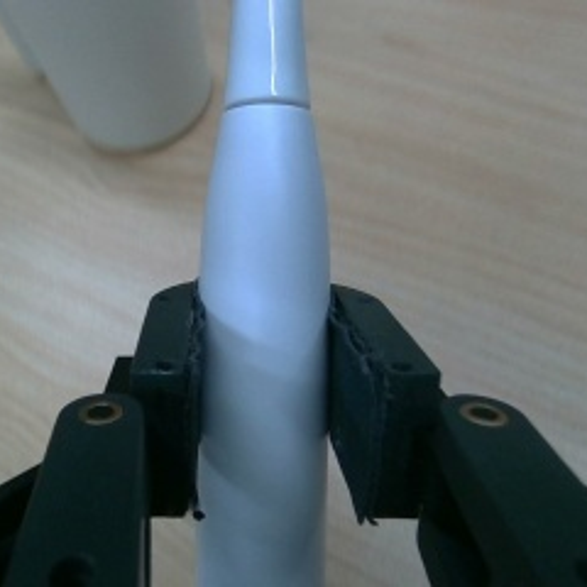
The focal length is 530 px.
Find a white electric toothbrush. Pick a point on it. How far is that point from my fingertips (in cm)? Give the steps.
Where the fingertips would meet: at (258, 324), depth ≈ 11.2 cm
White electric toothbrush: at (265, 236), depth ≈ 8.5 cm
Forward = object depth − fingertip depth = 8.5 − 11.2 = -2.7 cm
Right of the fingertips ≈ -0.1 cm
Down from the fingertips ≈ -1.6 cm
Total distance = √(forward² + right² + down²) = √((-2.7)² + (-0.1)² + (-1.6)²) = 3.1 cm
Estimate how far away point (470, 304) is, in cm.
19.0
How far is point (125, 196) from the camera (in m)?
0.240
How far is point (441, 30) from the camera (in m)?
0.253
